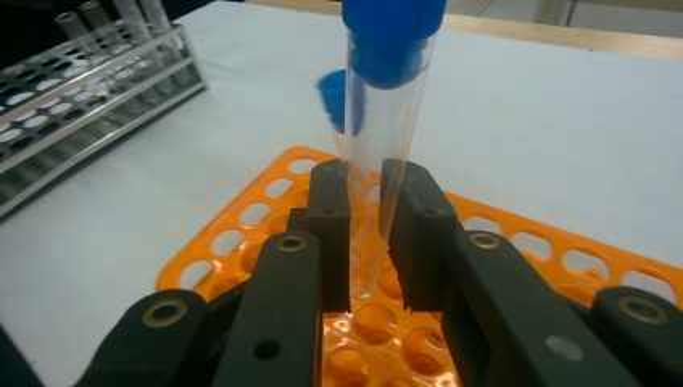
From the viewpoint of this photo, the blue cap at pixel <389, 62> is 48 millimetres away.
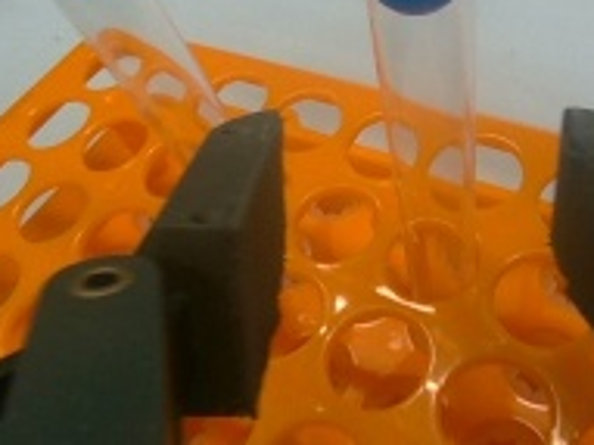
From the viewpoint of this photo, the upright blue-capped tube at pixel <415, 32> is 86 millimetres away.
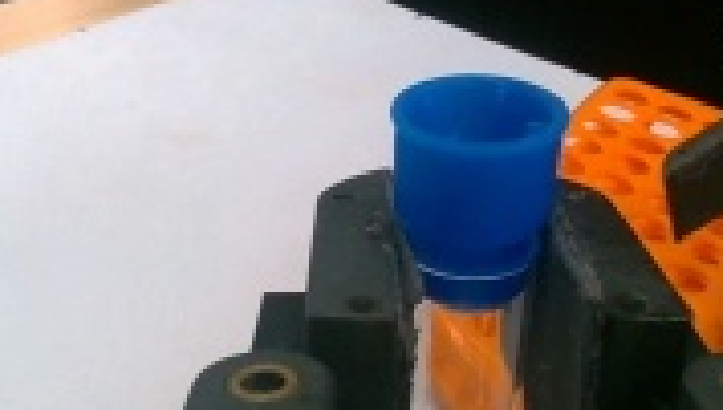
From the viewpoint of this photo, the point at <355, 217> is 97 millimetres away.
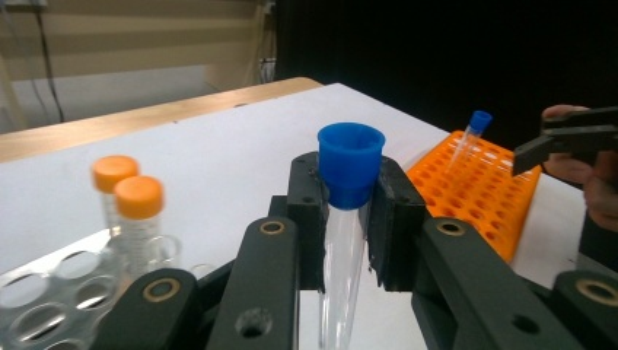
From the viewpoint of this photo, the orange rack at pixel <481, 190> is 354 millimetres away.
